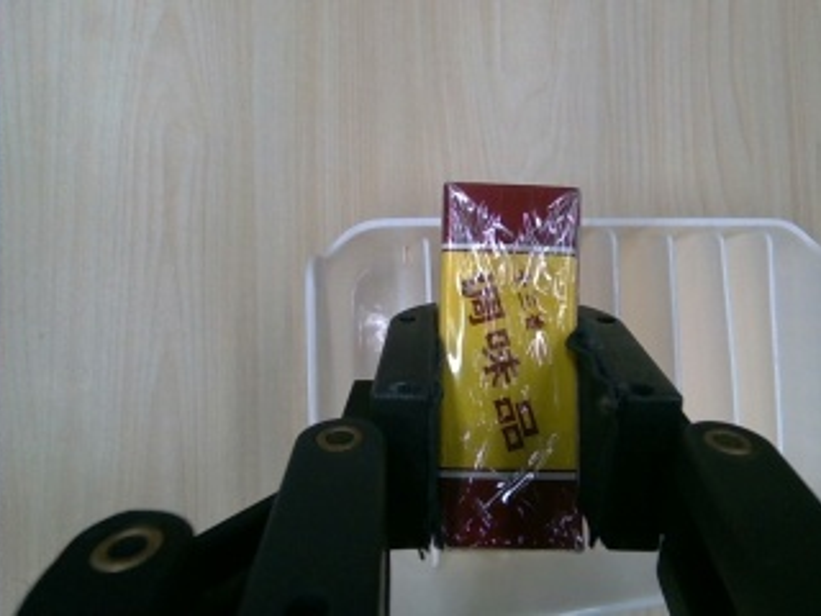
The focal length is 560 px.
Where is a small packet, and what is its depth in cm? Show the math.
Pixel: (509, 293)
Endpoints: (511, 186), (511, 547)
Size in the image = 547 - 186 = 361 px
Physical size ~ 5.8 cm
Depth = focal length * physical size / size in the image = 560 * 5.8 / 361 = 9.0 cm
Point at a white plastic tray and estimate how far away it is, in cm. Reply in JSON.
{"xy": [773, 319], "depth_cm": 29.1}
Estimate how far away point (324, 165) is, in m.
0.266
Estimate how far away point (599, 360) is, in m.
0.083
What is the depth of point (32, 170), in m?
0.242
